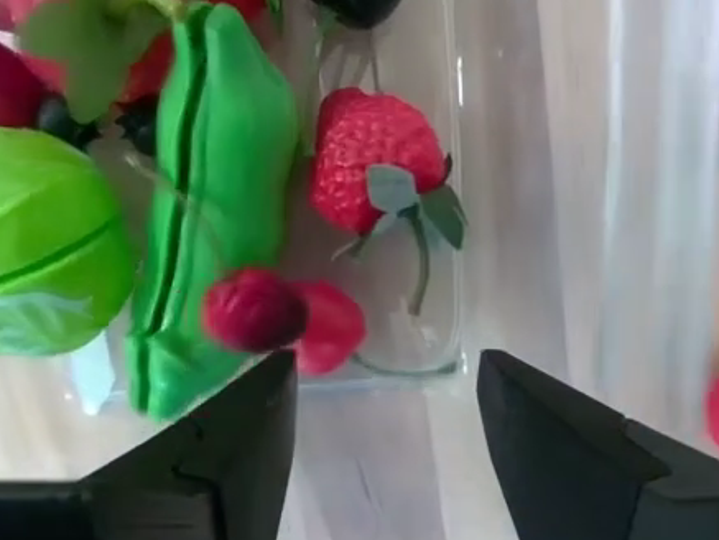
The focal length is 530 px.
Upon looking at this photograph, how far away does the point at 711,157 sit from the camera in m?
0.14

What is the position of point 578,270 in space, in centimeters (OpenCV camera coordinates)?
(5.9, 0.0, 14.6)

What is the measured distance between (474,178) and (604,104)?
3.7 cm

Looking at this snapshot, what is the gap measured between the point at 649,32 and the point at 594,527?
0.397 ft

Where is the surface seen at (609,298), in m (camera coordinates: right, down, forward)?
(0.069, 0.008, 0.147)

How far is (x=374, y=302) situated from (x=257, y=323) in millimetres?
43

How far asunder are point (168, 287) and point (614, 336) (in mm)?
119

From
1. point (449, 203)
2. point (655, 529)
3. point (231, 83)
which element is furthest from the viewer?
point (449, 203)

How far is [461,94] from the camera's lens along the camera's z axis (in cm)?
13.7

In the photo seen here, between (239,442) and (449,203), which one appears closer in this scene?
(239,442)

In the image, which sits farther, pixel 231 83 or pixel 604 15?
pixel 604 15

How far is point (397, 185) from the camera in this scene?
0.12 m

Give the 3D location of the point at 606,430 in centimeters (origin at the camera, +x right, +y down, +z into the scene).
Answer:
(3.3, 2.2, 7.2)

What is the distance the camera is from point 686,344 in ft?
0.49

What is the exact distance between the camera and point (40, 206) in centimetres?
10.7

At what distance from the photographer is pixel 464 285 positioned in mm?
146

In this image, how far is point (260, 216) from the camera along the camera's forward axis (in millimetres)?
117

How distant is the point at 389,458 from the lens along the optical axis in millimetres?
157

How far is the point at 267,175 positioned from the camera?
0.12 meters

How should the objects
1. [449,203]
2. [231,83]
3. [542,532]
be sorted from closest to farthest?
[542,532], [231,83], [449,203]

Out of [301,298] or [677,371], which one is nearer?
[301,298]

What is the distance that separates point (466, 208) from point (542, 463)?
77mm

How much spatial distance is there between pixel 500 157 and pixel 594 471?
9.1cm
